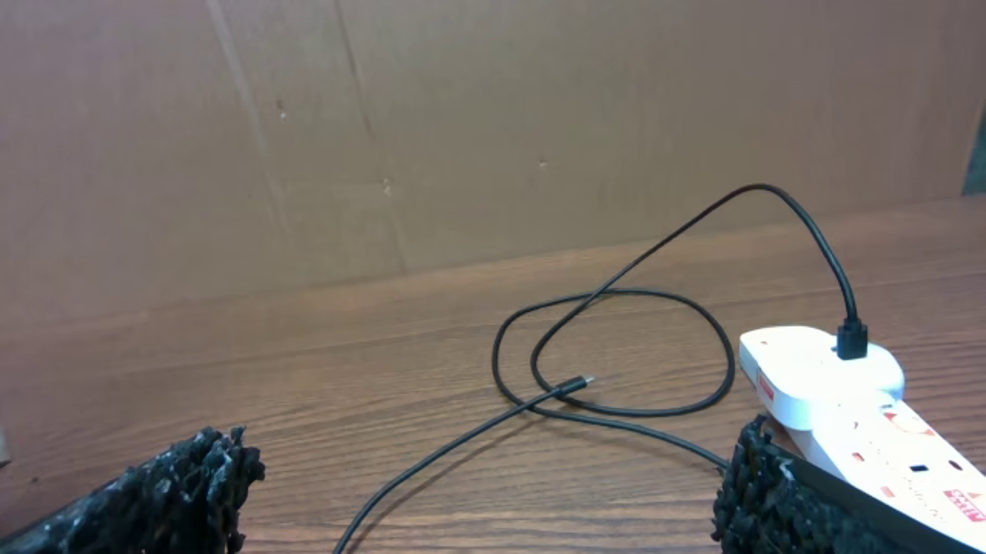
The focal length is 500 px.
the white elongated plastic power strip at (865, 437) left-right relation to gripper:
Right.
gripper lateral delta to the connector at (854, 336):
Right: 19.9 cm.
the connector at (854, 336) distance along gripper axis:
16.2 cm.
